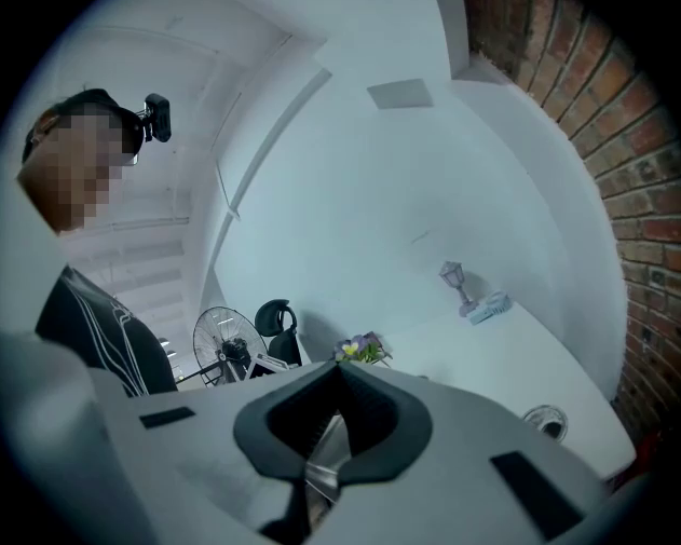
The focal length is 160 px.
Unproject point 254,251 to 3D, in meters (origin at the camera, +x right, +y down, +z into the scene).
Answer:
(-0.641, -0.153, 1.127)

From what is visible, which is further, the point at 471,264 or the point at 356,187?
the point at 356,187

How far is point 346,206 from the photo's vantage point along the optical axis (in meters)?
0.682

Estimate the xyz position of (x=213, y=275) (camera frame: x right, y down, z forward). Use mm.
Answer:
(-1691, 39, 1851)

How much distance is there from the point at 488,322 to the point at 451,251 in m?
0.262

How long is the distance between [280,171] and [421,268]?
37.02 inches

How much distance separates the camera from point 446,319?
49.9 cm

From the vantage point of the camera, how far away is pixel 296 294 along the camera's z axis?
949mm

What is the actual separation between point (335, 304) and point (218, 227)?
4.544 feet

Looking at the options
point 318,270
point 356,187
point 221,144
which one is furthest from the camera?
point 221,144

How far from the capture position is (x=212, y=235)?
4.850ft

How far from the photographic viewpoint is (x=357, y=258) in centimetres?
69.9

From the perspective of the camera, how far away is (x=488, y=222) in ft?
1.344

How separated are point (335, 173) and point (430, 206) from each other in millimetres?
442

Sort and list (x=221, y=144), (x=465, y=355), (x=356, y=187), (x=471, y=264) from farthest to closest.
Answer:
1. (x=221, y=144)
2. (x=356, y=187)
3. (x=471, y=264)
4. (x=465, y=355)

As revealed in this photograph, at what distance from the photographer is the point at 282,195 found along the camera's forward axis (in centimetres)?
88.1

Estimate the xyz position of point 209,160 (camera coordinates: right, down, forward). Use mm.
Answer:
(-1506, -1299, 1366)

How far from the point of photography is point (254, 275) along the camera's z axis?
1.184 metres

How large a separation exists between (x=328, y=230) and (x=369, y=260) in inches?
9.65

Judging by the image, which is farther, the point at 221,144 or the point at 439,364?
the point at 221,144

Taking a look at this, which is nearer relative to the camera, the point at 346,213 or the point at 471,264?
the point at 471,264

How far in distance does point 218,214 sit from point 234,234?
35.1 cm

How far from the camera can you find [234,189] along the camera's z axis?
3.586ft
